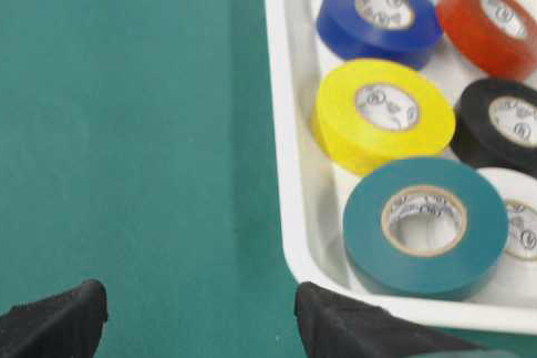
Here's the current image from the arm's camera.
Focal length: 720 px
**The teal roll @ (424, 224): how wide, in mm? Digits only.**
71

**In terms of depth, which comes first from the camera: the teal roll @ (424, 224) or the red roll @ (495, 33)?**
teal roll

